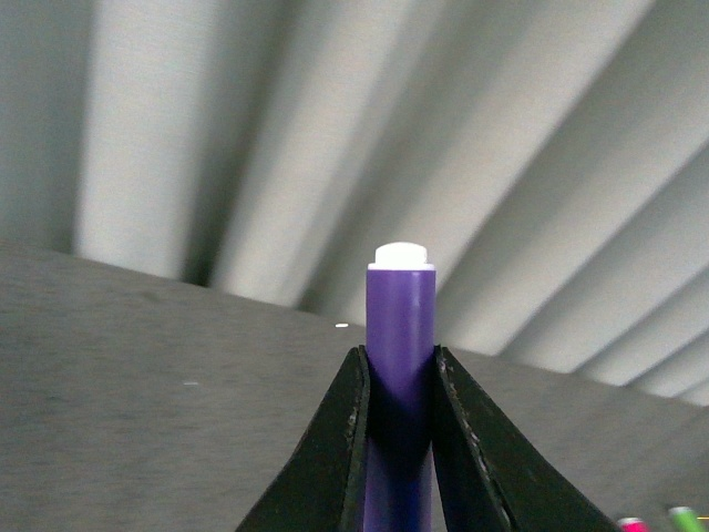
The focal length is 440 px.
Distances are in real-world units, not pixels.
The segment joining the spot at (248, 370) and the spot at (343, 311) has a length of one hundred forty-one millimetres.
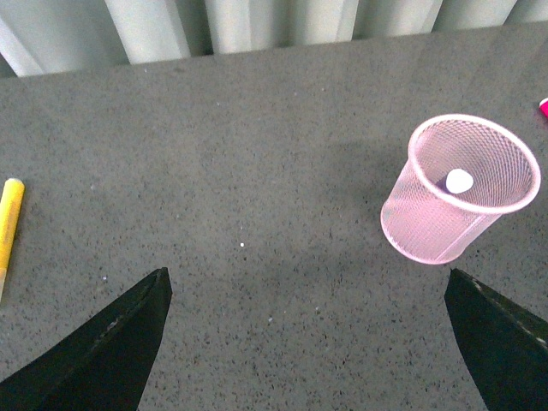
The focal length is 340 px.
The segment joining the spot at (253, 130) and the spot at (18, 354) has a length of two hundred ninety-four millimetres.
